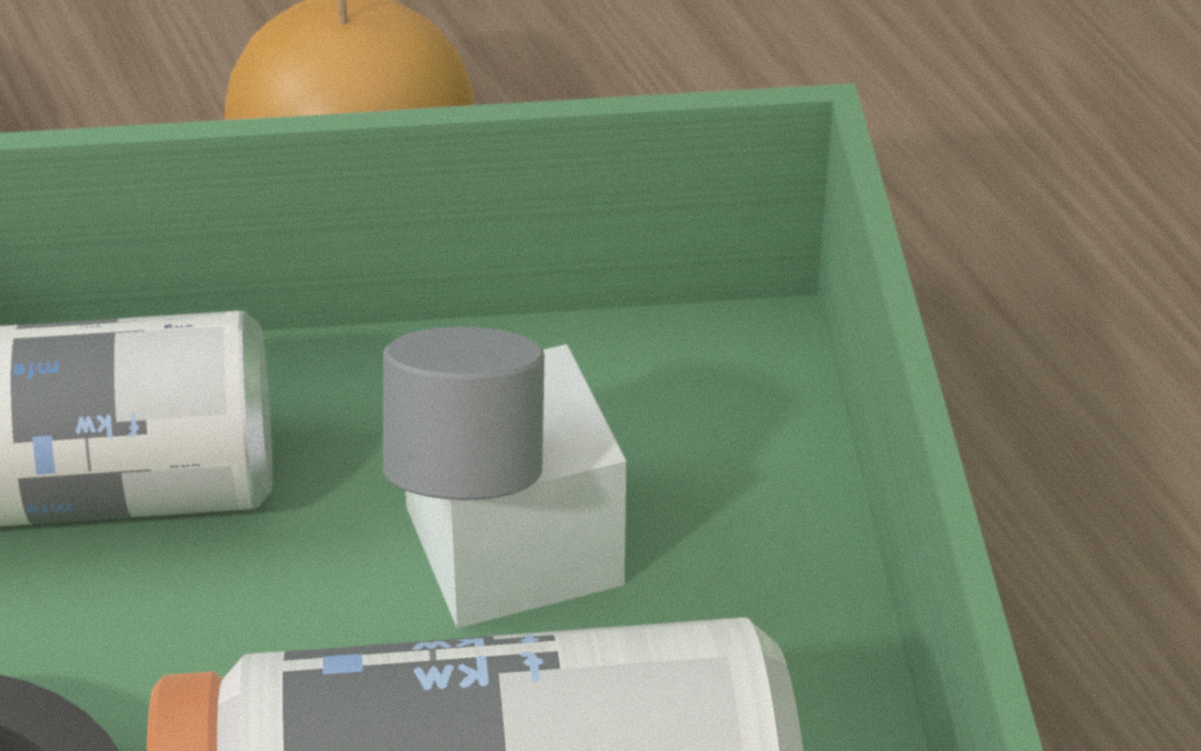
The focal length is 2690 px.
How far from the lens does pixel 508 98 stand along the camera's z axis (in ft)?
2.859

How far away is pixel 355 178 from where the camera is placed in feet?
2.459

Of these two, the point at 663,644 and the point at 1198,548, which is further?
the point at 1198,548

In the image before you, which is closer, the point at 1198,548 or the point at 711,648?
the point at 711,648

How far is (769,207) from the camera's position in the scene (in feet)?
2.533

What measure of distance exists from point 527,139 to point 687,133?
1.76 inches

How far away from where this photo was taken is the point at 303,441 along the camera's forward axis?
0.751m

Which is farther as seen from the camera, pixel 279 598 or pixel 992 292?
pixel 992 292

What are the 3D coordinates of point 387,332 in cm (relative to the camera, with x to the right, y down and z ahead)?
(-6.2, -1.2, 78.4)

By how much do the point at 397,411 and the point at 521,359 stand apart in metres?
0.032

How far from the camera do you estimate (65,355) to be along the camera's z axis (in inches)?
27.49

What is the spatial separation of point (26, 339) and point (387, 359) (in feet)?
0.370

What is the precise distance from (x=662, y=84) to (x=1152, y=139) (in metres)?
0.158

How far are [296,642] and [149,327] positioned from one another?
0.301 ft

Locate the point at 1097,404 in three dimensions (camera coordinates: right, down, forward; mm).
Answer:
(142, 8, 768)

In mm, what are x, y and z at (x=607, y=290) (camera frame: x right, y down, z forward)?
(2, -25, 787)

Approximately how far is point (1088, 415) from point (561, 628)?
6.73 inches

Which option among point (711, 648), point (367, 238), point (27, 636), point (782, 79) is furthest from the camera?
point (782, 79)

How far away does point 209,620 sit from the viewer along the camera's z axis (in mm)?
702

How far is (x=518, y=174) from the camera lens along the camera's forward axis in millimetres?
754

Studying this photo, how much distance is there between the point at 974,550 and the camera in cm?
62.3

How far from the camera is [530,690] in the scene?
577mm

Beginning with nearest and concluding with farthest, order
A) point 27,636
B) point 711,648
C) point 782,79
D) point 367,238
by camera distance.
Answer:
point 711,648, point 27,636, point 367,238, point 782,79
